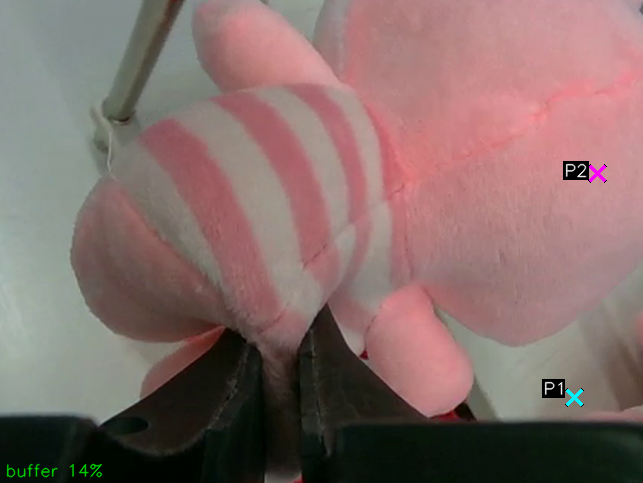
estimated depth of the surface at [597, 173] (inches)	6.3
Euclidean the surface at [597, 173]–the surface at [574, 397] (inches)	7.5
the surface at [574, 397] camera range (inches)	12.3
